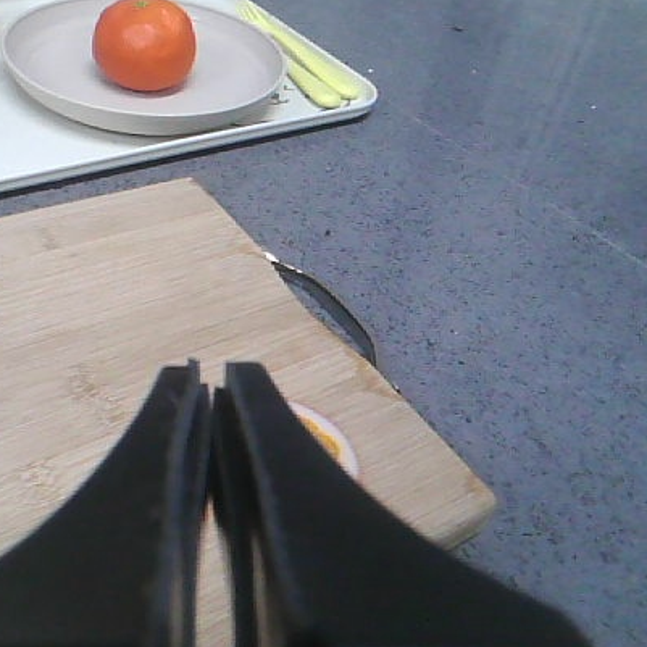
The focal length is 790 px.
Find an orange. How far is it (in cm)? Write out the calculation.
Location: (142, 41)
Opposite edges: (92, 43), (196, 43)
Apparent size = 196 - 92 = 104 px
Real size ≈ 6.9 cm
Distance = focal length · real size / apparent size = 790 · 6.9 / 104 = 52.4 cm
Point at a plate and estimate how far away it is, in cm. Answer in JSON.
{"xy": [236, 75], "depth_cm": 60.0}
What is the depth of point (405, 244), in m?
0.45
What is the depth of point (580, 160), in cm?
55.7
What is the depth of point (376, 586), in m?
0.06
